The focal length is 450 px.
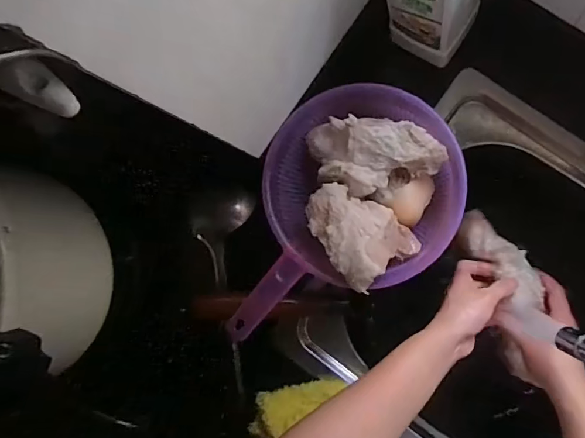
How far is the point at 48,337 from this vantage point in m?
0.426

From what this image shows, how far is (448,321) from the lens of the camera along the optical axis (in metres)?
0.428

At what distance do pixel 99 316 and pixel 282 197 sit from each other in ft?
0.742

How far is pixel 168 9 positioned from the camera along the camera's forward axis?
49.1 cm

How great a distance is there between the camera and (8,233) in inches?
15.53

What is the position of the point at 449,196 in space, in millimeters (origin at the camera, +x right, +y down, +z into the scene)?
(162, -23, 451)

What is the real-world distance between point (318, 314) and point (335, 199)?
6.77 inches

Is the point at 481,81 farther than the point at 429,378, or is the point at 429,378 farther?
the point at 481,81

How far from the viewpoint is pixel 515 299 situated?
472mm

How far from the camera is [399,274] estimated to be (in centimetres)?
45.0

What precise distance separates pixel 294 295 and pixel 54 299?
0.244 metres

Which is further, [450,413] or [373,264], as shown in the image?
[450,413]

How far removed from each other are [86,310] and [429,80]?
445 millimetres

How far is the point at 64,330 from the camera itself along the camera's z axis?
1.470 feet

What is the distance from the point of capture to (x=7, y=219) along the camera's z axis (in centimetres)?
39.9

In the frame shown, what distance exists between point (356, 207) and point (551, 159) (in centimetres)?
25.5

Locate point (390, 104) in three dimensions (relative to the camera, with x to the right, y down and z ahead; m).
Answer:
(0.103, -0.119, 0.466)

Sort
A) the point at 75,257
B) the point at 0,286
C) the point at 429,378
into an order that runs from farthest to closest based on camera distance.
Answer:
1. the point at 75,257
2. the point at 429,378
3. the point at 0,286

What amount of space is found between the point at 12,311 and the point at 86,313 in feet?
0.336

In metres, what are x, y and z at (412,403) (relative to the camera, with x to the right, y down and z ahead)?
(0.115, 0.176, 0.416)

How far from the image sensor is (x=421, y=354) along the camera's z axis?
42.1cm

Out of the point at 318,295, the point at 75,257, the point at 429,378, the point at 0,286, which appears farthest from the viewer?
the point at 318,295
